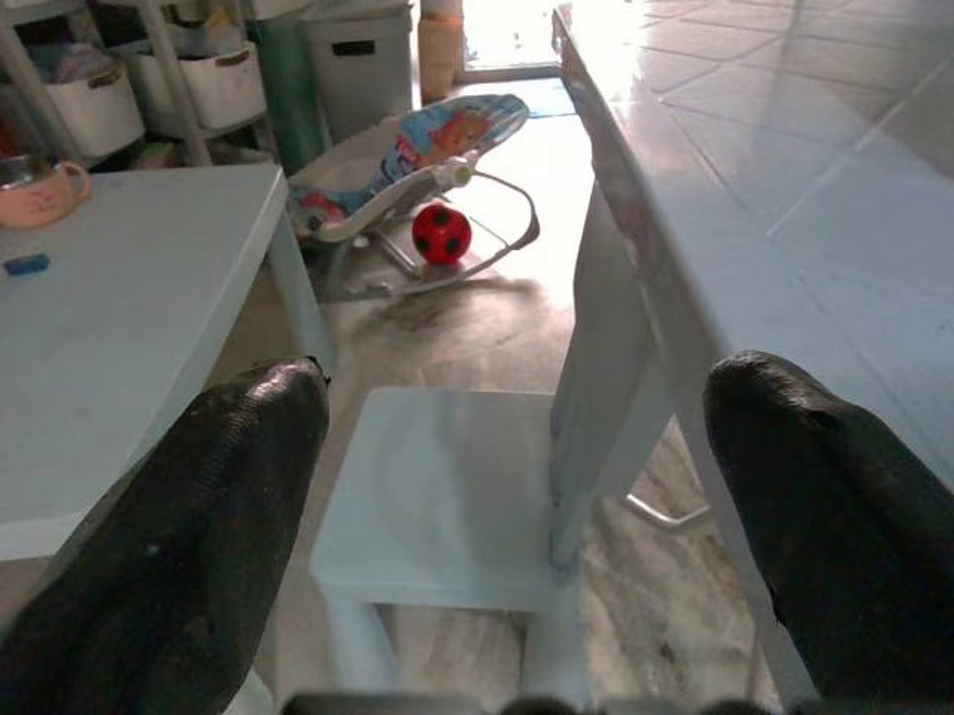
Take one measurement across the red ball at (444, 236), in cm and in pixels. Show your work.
True span ≈ 14.4 cm
Edge pixels: (420, 212), (462, 254)
Span in pixels = sqrt((462 - 420)^2 + (254 - 212)^2) = 59 px
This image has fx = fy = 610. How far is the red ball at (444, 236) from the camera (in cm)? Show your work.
Depth = focal length * true span / span in pixels = 610 * 14.4 / 59 = 148.9 cm
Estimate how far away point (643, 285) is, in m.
0.244
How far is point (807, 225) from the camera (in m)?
0.213
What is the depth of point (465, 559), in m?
0.613
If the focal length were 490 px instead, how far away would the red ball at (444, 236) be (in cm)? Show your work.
Depth = focal length * true span / span in pixels = 490 * 14.4 / 59 = 119.6 cm
